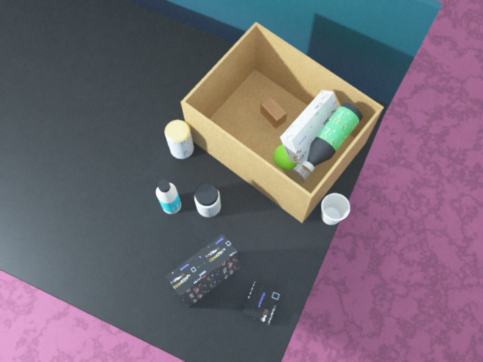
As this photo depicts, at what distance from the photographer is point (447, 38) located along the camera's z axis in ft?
8.324

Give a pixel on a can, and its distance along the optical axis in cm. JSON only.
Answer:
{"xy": [179, 139], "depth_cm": 143.6}

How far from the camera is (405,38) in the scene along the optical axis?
1461 millimetres

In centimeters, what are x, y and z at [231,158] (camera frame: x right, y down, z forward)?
(-2.7, -5.9, 145.3)

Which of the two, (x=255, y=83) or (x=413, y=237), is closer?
(x=255, y=83)

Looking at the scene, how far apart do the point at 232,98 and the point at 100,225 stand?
0.520m

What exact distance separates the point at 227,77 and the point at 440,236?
1.216 metres

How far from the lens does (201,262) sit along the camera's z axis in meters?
1.245

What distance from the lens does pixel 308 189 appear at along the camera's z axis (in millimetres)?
1512

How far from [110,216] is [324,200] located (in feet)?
1.890

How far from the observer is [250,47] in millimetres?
1504

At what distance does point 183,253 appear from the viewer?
1.457m

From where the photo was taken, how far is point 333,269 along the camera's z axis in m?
2.178

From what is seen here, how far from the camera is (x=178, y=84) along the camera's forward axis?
5.347ft

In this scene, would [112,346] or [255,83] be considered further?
[112,346]

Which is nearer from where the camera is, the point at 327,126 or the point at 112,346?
the point at 327,126

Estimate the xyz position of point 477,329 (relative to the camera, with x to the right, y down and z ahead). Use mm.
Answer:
(897, 567, 2096)

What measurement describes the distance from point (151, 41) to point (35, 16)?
37.6cm
